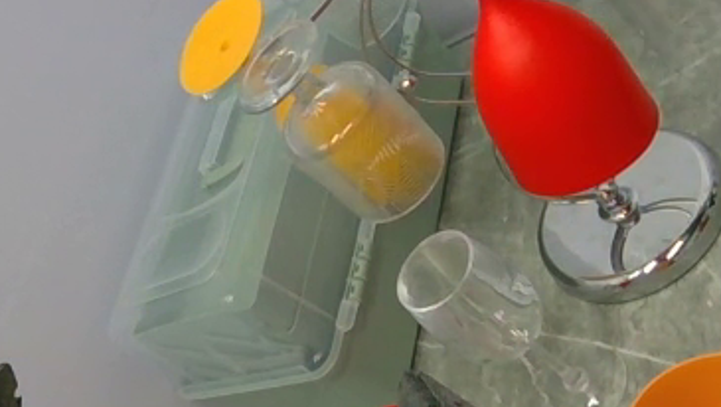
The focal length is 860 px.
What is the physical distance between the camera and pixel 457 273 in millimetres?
545

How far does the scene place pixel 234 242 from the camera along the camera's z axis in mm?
685

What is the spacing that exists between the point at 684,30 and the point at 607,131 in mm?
328

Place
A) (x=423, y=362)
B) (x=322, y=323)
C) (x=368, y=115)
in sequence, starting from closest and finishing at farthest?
(x=368, y=115) < (x=322, y=323) < (x=423, y=362)

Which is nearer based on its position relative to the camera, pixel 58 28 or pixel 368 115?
pixel 368 115

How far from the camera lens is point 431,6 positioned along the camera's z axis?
1.045m

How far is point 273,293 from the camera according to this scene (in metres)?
0.664

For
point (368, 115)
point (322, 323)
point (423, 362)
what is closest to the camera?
point (368, 115)

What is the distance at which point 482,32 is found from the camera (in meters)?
0.470

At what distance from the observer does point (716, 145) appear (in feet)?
2.263

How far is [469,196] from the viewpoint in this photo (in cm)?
84.8

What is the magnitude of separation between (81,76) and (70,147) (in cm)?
7.8

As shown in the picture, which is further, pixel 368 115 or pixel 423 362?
pixel 423 362

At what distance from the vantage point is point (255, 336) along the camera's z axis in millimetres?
675

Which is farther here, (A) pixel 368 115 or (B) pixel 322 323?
(B) pixel 322 323

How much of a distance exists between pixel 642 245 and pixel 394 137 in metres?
0.200

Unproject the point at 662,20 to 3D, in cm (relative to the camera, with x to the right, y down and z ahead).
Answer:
(24.3, -14.7, 75.6)

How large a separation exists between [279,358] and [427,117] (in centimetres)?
30.2

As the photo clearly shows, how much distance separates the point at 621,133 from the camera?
1.577 feet

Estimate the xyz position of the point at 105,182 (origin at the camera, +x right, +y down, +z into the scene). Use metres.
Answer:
(-0.251, -0.021, 0.819)

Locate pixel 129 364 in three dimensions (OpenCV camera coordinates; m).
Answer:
(-0.221, 0.153, 0.785)

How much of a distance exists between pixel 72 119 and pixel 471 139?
15.67 inches

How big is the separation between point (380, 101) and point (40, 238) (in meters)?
0.347
